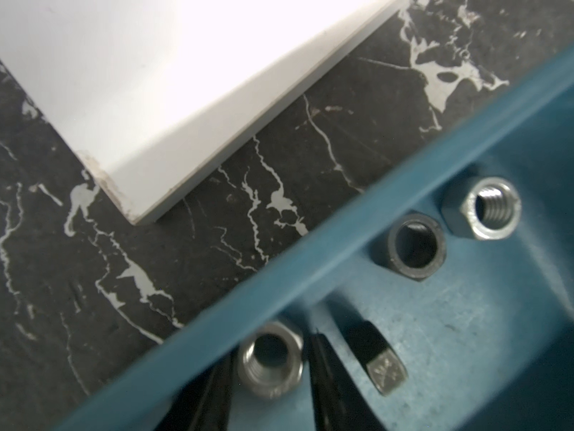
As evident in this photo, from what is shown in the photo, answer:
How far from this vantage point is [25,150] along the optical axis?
9.0 centimetres

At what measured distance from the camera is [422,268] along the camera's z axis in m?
0.095

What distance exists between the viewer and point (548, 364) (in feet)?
0.379

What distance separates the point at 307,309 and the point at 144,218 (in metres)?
0.071

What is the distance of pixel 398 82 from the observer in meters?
0.110

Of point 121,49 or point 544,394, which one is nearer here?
point 121,49

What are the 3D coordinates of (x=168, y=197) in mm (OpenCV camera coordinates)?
(-43, -6, 86)

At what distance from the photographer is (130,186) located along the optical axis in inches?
3.21

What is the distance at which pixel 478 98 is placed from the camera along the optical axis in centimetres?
11.5

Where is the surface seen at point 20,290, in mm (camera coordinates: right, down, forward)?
(-106, 28, 90)

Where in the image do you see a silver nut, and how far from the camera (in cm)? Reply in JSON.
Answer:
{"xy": [270, 360], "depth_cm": 10.0}

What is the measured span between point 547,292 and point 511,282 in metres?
0.018

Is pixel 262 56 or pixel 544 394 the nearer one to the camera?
pixel 262 56

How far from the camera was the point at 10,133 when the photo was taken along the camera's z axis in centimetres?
8.9

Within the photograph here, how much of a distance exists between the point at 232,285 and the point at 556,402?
0.151m

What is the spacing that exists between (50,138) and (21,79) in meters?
0.022

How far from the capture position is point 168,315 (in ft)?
0.320
